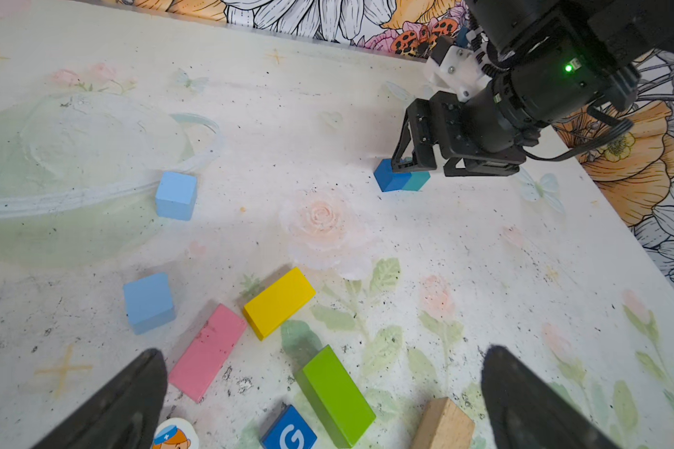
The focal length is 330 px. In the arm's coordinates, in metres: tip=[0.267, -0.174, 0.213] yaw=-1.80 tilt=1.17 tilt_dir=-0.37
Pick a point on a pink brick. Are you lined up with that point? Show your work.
Pink brick: at (197, 367)
Spot straight below the gripper: (237, 431)
Error right in the image ~ -0.036 m
Error up in the image ~ 0.036 m
Image right, in the arm's axes = (cos(yaw), sin(yaw)) = (cos(-1.80), sin(-1.80)) = (-0.227, -0.974)
Image up, in the arm's axes = (-sin(yaw), cos(yaw)) = (0.974, -0.227)
Move = error right * image right + error up * image up = -0.036 * (-0.227, -0.974) + 0.036 * (0.974, -0.227) = (0.043, 0.027) m
New position = tip + move = (0.267, -0.174) + (0.043, 0.027) = (0.310, -0.147) m
Length of the move = sqrt(0.043**2 + 0.027**2) = 0.051 m
Lined up (within 0.02 m)? 0.051 >= 0.02, so no
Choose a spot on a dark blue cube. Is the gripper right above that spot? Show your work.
Dark blue cube: at (287, 441)
Spot straight below the gripper: (237, 431)
Error right in the image ~ 0.035 m
Error up in the image ~ -0.006 m
Image right, in the arm's axes = (cos(yaw), sin(yaw)) = (cos(-1.80), sin(-1.80)) = (-0.227, -0.974)
Image up, in the arm's axes = (-sin(yaw), cos(yaw)) = (0.974, -0.227)
Move = error right * image right + error up * image up = 0.035 * (-0.227, -0.974) + (-0.006) * (0.974, -0.227) = (-0.014, -0.033) m
New position = tip + move = (0.267, -0.174) + (-0.014, -0.033) = (0.253, -0.207) m
Length of the move = sqrt((-0.014)**2 + (-0.033)**2) = 0.036 m
Lined up (within 0.02 m)? 0.036 >= 0.02, so no
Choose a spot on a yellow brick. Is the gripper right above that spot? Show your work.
Yellow brick: at (278, 303)
Spot straight below the gripper: (237, 431)
Error right in the image ~ 0.020 m
Error up in the image ~ 0.086 m
Image right, in the arm's axes = (cos(yaw), sin(yaw)) = (cos(-1.80), sin(-1.80)) = (-0.227, -0.974)
Image up, in the arm's axes = (-sin(yaw), cos(yaw)) = (0.974, -0.227)
Move = error right * image right + error up * image up = 0.020 * (-0.227, -0.974) + 0.086 * (0.974, -0.227) = (0.079, -0.039) m
New position = tip + move = (0.267, -0.174) + (0.079, -0.039) = (0.346, -0.213) m
Length of the move = sqrt(0.079**2 + (-0.039)**2) = 0.088 m
Lined up (within 0.02 m)? 0.088 >= 0.02, so no
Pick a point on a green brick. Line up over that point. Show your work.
Green brick: at (326, 383)
Spot straight below the gripper: (237, 431)
Error right in the image ~ 0.060 m
Error up in the image ~ 0.027 m
Image right, in the arm's axes = (cos(yaw), sin(yaw)) = (cos(-1.80), sin(-1.80)) = (-0.227, -0.974)
Image up, in the arm's axes = (-sin(yaw), cos(yaw)) = (0.974, -0.227)
Move = error right * image right + error up * image up = 0.060 * (-0.227, -0.974) + 0.027 * (0.974, -0.227) = (0.013, -0.065) m
New position = tip + move = (0.267, -0.174) + (0.013, -0.065) = (0.280, -0.239) m
Length of the move = sqrt(0.013**2 + (-0.065)**2) = 0.066 m
Already lined up (within 0.02 m)? 0.066 >= 0.02, so no
